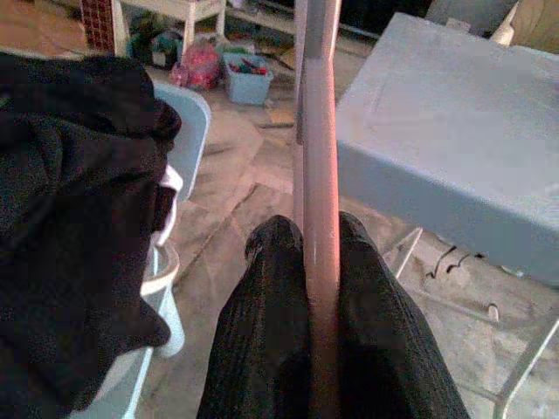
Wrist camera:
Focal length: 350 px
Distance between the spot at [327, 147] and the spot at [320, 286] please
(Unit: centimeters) 3.1 cm.
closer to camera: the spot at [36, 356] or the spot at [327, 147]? The spot at [327, 147].
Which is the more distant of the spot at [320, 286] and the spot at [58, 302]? The spot at [58, 302].
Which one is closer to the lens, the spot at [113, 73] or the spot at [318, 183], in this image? The spot at [318, 183].
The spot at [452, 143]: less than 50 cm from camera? Yes.
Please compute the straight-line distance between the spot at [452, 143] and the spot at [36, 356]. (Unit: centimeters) 32.9 cm.
